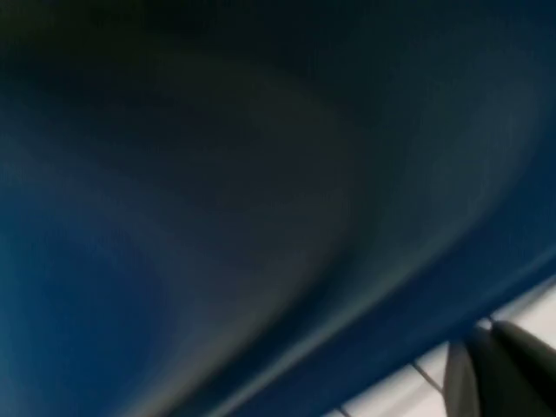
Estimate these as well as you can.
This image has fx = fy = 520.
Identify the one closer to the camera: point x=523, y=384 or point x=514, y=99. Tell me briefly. The closer one is point x=523, y=384.
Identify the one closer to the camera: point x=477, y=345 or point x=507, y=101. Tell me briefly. The closer one is point x=477, y=345.
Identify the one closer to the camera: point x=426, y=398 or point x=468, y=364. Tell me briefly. The closer one is point x=468, y=364.
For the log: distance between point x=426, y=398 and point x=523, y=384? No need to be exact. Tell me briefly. About 17 cm, straight-line.
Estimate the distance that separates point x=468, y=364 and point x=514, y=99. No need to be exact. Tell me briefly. approx 14 cm
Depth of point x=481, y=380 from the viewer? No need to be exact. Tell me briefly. Roughly 9 cm.
